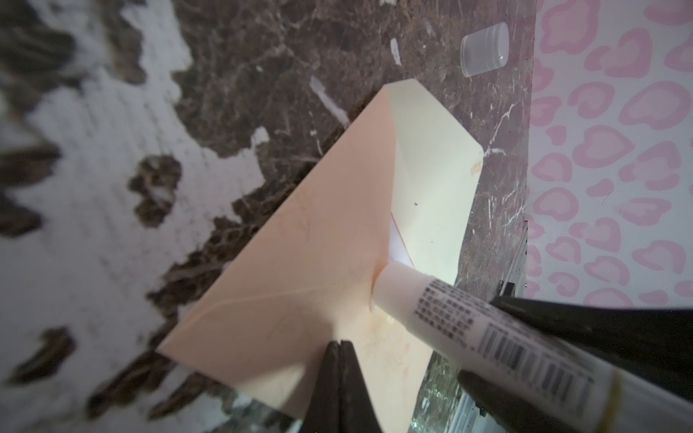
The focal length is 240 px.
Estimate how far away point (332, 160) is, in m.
0.089
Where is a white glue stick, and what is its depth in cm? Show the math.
Position in the image: (585, 393)
Endpoints: (514, 395), (545, 334)
Apparent size = sqrt((545 - 514)**2 + (395 - 334)**2) = 68 px
Physical size ~ 1.9 cm
Distance = focal length * physical size / apparent size = 240 * 1.9 / 68 = 6.7 cm
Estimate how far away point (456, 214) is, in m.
0.190
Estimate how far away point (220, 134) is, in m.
0.061
